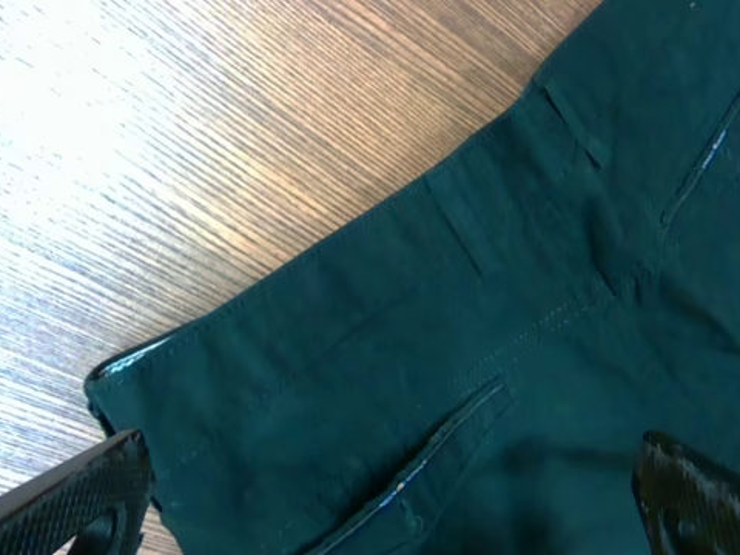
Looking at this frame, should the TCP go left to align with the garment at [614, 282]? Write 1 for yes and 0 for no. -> 0
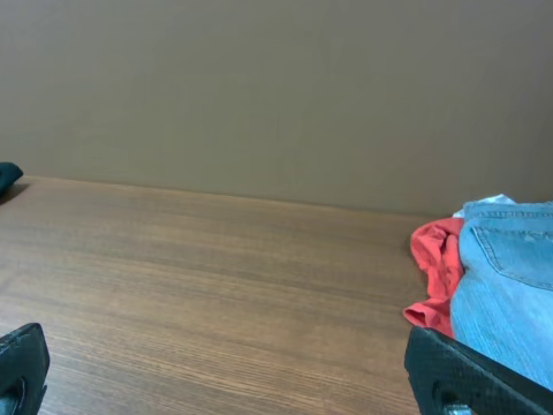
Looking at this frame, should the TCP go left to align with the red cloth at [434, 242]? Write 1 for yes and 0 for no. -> 0
